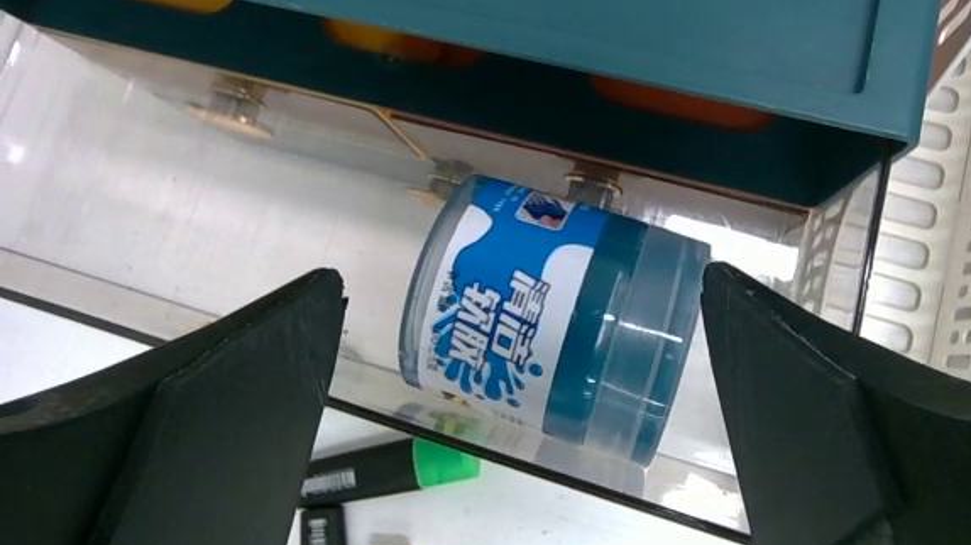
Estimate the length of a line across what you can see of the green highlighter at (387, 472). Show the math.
True size ≈ 2.5 cm
Edges: (382, 445), (391, 493)
Apparent size = √((391 - 382)² + (493 - 445)²) = 49 px
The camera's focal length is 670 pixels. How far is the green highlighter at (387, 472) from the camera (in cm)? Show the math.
Distance = focal length × true size / apparent size = 670 × 2.5 / 49 = 34.2 cm
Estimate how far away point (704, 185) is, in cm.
23.3
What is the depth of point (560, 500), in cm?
35.8
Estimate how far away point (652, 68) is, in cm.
16.4
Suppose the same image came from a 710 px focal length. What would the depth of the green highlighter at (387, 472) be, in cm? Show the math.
Distance = focal length × true size / apparent size = 710 × 2.5 / 49 = 36.2 cm
